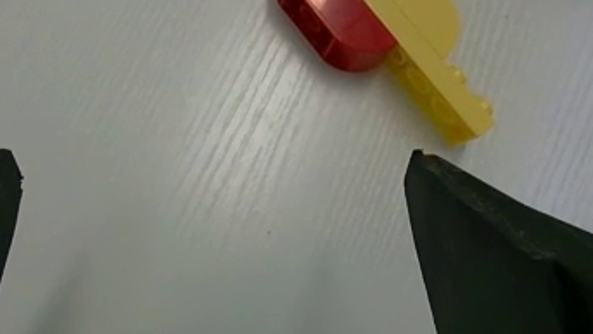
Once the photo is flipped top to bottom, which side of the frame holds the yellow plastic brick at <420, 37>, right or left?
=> Right
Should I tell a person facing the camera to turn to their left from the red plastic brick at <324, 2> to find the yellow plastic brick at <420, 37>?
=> Yes
